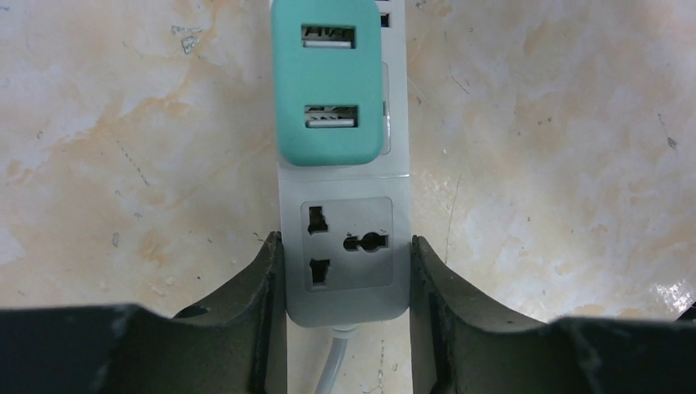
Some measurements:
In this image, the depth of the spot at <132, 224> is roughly 15 centimetres.
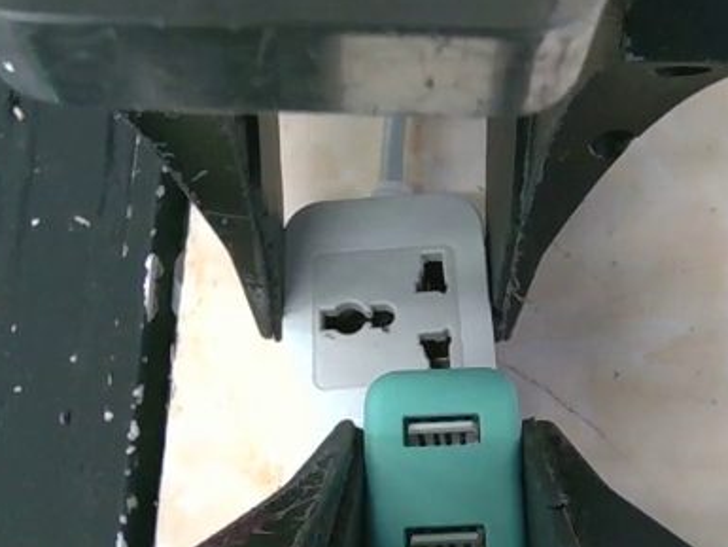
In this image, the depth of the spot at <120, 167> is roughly 25 centimetres.
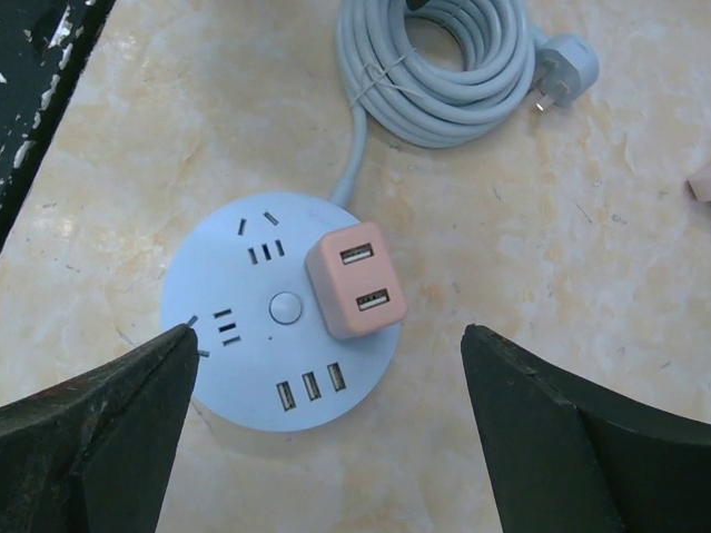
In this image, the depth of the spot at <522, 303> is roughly 27 centimetres.
